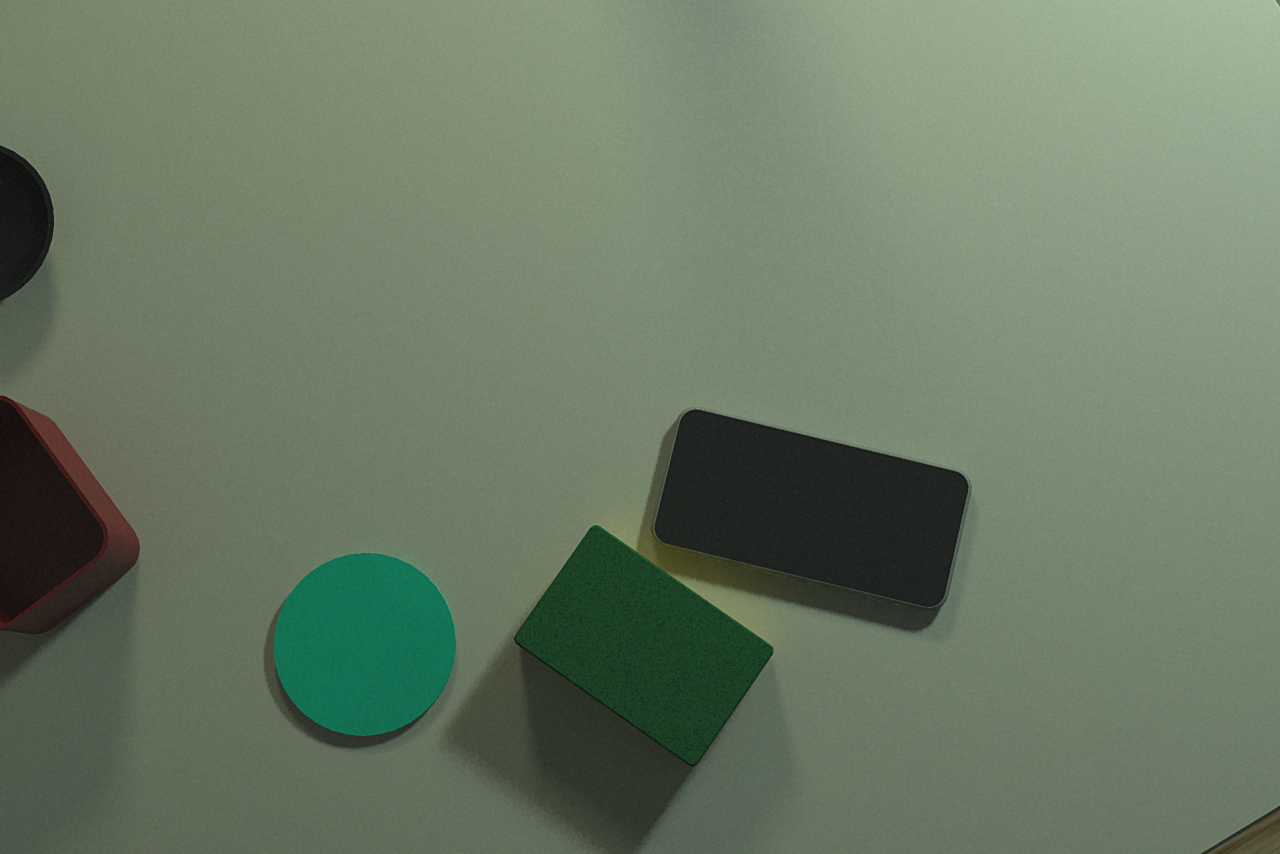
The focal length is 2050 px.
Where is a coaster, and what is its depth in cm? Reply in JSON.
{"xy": [364, 644], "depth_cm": 100.8}
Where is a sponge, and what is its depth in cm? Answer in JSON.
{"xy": [644, 645], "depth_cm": 97.9}
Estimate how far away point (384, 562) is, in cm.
101.4
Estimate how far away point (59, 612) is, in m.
0.997
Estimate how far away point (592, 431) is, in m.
1.025
